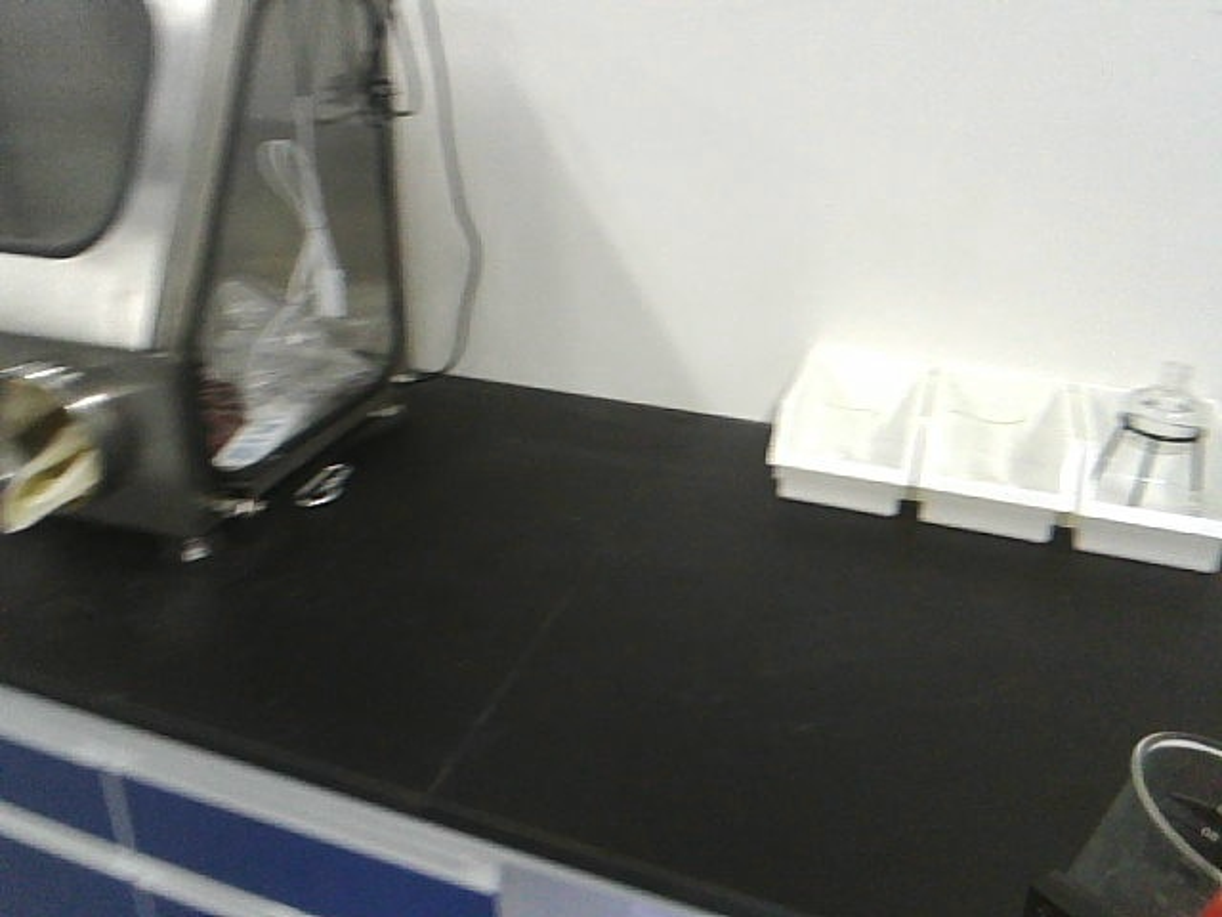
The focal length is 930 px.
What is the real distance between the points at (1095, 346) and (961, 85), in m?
0.346
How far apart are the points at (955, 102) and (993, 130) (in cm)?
5.5
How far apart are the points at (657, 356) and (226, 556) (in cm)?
62.6
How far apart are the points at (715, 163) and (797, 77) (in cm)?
14.1
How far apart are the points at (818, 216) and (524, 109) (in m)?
0.422
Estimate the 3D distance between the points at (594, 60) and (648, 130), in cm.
11.2
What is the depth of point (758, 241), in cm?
121.6
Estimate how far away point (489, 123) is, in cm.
128.5
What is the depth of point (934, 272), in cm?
115.9
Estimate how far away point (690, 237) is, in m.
1.244
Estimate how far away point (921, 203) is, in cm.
113.7
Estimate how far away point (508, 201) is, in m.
1.321
